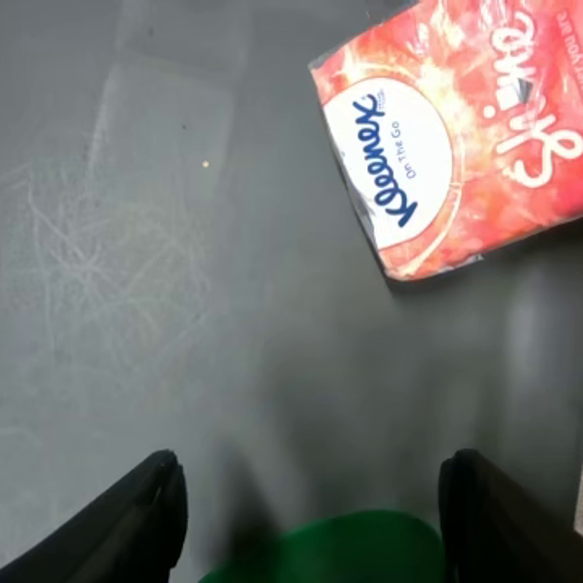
Identify whether the red tissue pack at (543, 131) is left or right of the gripper in the image.
right
What forward advance puts the fingertips level with the red tissue pack at (543, 131)?
3.5cm
Should the gripper go up or down in the onboard camera view so it's aimed squarely at the red tissue pack at (543, 131)?
up
